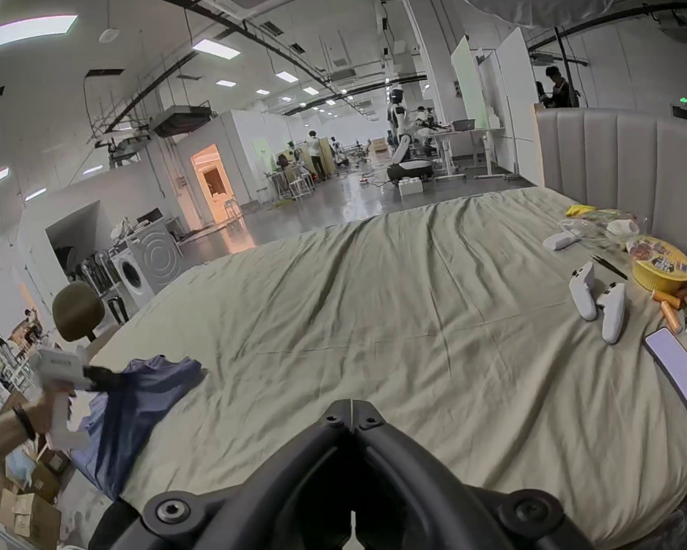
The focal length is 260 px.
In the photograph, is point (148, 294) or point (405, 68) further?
point (405, 68)

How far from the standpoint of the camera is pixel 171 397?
0.427 metres

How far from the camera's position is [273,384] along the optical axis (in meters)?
0.406

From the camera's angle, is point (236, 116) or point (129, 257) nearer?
point (129, 257)

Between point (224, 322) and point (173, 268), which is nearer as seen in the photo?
point (224, 322)

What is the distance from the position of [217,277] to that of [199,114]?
7.108 meters

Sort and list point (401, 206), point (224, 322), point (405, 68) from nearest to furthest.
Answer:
1. point (224, 322)
2. point (401, 206)
3. point (405, 68)

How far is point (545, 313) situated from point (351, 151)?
23.612ft

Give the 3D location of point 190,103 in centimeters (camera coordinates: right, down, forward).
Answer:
(-426.1, -482.8, 547.6)

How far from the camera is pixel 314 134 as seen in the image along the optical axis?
251.76 inches

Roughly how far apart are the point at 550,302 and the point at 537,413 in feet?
0.764

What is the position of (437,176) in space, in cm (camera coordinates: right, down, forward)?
(145.0, -156.3, 373.6)

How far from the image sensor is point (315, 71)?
19.529 feet

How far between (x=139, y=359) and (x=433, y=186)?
3726 millimetres

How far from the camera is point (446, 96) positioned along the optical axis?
14.194 feet

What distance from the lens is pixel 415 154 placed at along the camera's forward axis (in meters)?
3.911

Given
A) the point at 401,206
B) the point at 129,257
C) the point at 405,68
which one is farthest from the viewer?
the point at 405,68

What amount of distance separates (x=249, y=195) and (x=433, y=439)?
7410 mm

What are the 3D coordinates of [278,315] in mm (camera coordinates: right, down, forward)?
(-155, 94, 598)

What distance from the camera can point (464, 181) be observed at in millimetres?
3293

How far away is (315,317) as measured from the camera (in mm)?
549

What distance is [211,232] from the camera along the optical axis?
592.3 centimetres

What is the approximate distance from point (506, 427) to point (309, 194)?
595.5 cm
